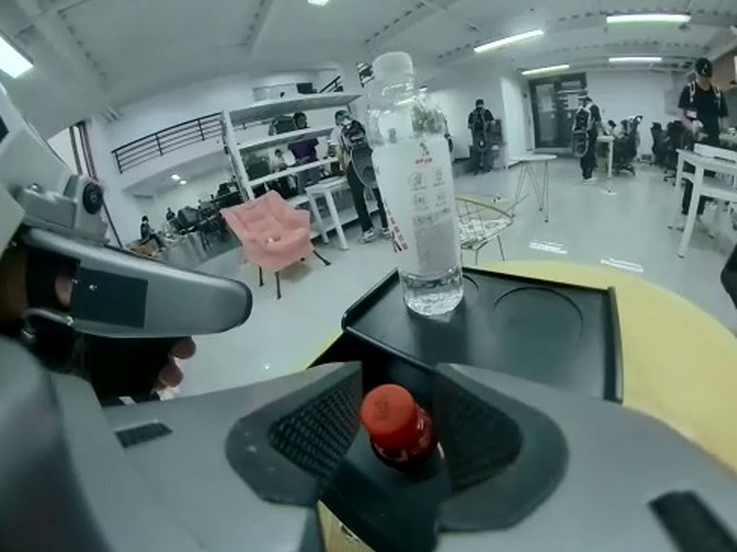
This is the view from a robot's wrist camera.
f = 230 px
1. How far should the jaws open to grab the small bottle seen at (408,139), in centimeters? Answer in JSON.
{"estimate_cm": 5.8}
